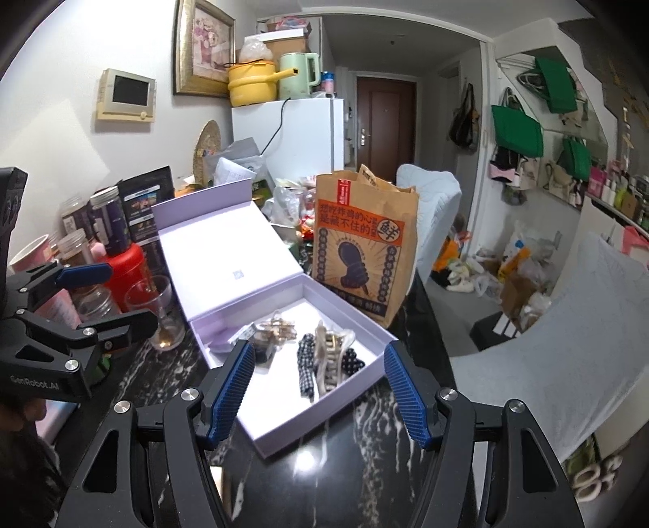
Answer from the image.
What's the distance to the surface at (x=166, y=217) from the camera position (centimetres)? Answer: About 42.0 centimetres.
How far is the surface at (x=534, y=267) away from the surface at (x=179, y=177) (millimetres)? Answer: About 2138 millimetres.
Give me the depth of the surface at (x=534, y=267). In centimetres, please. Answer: About 129.8 centimetres.
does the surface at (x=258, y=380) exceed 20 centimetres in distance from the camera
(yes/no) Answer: Yes.
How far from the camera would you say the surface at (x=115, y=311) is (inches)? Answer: About 12.8 inches.
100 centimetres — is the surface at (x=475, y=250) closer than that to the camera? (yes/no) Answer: No.
